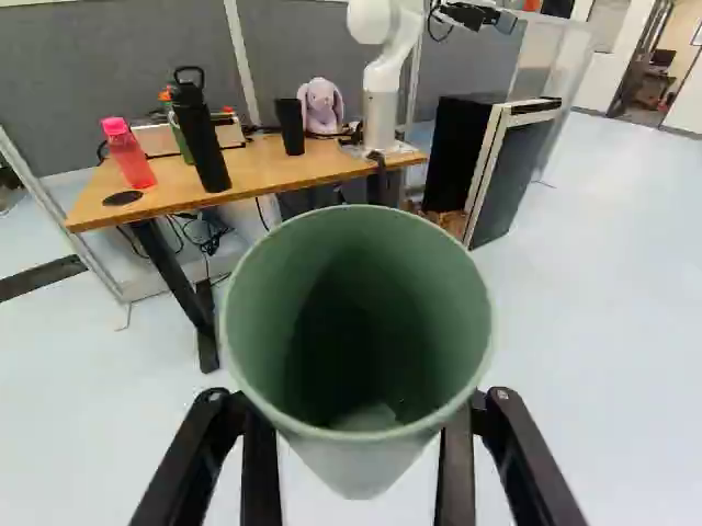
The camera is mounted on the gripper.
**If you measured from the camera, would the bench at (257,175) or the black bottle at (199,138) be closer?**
Closer: the black bottle

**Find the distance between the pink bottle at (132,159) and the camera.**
Roughly 66.3 cm.

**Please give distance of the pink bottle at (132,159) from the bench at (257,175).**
Approximately 30.3 cm.

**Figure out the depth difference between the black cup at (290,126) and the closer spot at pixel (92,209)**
Close to 25.2 cm.

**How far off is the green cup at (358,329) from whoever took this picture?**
Roughly 16.1 cm from the viewpoint.

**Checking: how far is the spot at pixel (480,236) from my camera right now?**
About 164.1 cm from the camera.

